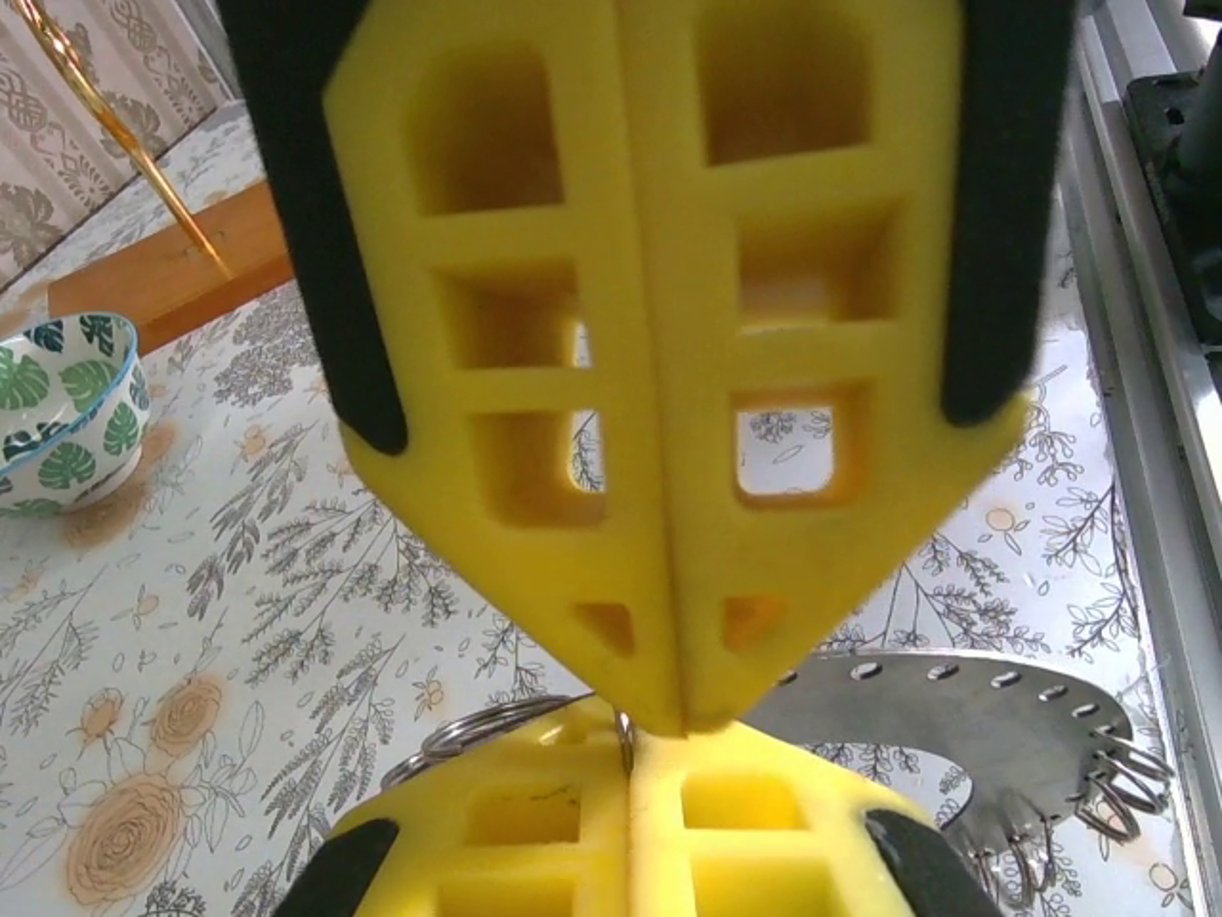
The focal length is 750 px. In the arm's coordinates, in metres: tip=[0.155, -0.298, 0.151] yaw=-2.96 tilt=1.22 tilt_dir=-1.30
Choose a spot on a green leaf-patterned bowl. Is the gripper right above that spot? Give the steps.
Green leaf-patterned bowl: at (73, 392)
Where the gripper would land: (631, 732)
Gap right in the image ≈ -0.326 m
Gap up in the image ≈ 0.258 m
Image right, in the arm's axes = (cos(yaw), sin(yaw)) = (cos(-2.96), sin(-2.96)) = (-0.984, -0.181)
Image up, in the arm's axes = (-sin(yaw), cos(yaw)) = (0.181, -0.984)
Move = gap right · image right + gap up · image up = -0.326 · (-0.984, -0.181) + 0.258 · (0.181, -0.984) = (0.367, -0.195) m
Goal = tip + move = (0.155, -0.298) + (0.367, -0.195) = (0.522, -0.493) m
Distance to move = √(0.367² + (-0.195)²) = 0.416 m
Lined up (within 0.02 m)? 0.416 ≥ 0.02, so no
